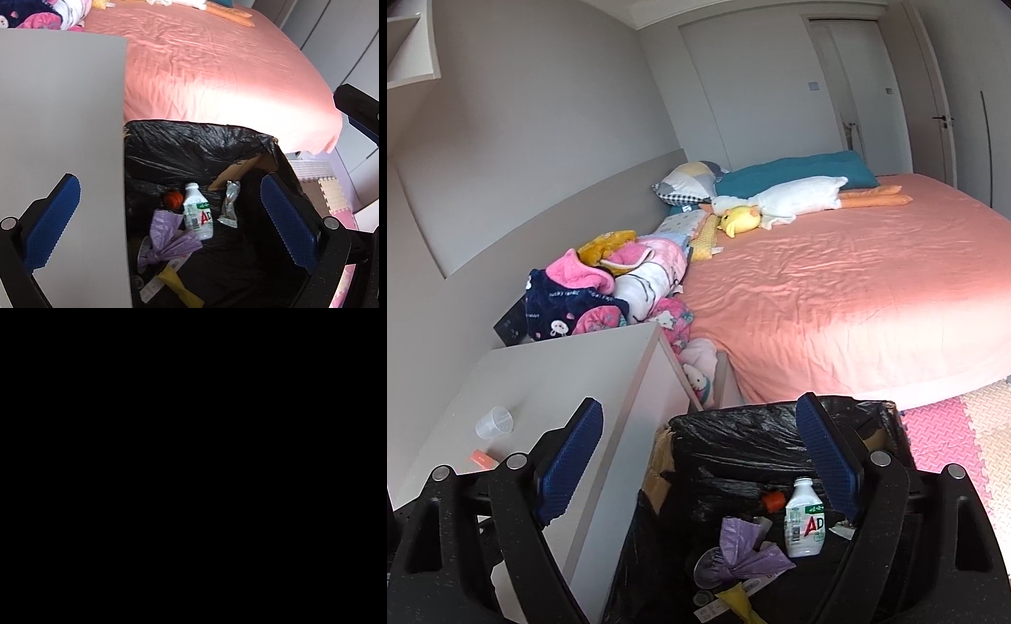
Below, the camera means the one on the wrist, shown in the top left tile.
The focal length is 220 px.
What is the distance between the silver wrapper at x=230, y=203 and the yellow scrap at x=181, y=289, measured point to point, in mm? Roughly 252 millimeters.
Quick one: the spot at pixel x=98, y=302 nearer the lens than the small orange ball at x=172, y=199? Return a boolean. True
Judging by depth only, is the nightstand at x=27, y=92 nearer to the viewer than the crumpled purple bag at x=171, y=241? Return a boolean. True
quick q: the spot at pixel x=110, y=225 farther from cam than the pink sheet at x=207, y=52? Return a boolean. False
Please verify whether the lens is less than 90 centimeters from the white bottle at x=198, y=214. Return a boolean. True
